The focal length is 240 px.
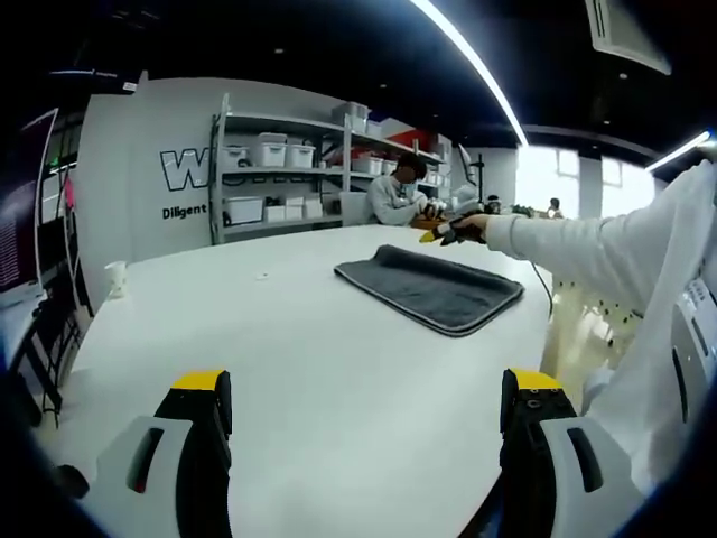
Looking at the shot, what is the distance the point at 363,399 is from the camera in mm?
214

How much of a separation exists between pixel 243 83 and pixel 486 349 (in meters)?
3.353

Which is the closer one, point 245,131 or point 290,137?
point 245,131

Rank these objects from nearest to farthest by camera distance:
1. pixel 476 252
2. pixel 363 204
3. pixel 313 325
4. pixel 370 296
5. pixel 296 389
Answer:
pixel 296 389 → pixel 313 325 → pixel 370 296 → pixel 476 252 → pixel 363 204

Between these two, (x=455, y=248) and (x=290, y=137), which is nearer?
(x=455, y=248)

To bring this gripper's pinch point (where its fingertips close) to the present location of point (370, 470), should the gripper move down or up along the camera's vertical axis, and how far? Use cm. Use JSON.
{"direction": "down", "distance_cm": 10.5}

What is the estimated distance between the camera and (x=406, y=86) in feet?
9.500

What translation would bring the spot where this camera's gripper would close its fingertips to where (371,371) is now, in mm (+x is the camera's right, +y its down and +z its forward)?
(13, 68, 132)

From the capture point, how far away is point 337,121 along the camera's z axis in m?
2.775

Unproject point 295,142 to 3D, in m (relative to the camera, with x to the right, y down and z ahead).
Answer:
(-0.897, -1.677, 2.746)

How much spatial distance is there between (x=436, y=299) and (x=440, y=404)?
24.4 cm

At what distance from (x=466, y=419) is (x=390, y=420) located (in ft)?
0.244

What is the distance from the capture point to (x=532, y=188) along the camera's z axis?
460.9 centimetres

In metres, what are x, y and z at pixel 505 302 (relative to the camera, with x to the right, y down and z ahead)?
(0.282, 0.065, 0.404)

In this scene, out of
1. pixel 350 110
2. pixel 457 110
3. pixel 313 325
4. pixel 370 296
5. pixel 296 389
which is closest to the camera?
pixel 296 389

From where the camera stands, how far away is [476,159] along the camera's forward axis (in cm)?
548.3

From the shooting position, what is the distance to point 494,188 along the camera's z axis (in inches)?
209.73

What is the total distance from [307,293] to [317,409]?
0.297 meters

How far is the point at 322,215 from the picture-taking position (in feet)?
9.442

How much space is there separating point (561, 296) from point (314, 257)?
338.2 cm

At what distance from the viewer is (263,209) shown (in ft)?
8.035

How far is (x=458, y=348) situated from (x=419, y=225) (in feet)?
4.365

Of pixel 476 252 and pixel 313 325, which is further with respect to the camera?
pixel 476 252

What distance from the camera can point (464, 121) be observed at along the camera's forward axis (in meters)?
4.066

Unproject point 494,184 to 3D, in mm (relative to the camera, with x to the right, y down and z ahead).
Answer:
(3492, -2246, 5300)

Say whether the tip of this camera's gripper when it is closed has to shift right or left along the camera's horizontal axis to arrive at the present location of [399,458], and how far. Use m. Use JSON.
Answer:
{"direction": "right", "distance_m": 0.032}

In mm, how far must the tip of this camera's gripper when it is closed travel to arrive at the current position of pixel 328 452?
107
